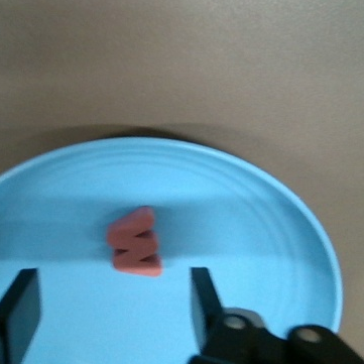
lateral/vertical alignment correction for the red letter near (x=135, y=241)
Right: 0.9 cm / up: 1.0 cm

How far in the gripper's pointing direction does the red letter near (x=135, y=241) lie beyond the fingertips?
Roughly 2.1 cm

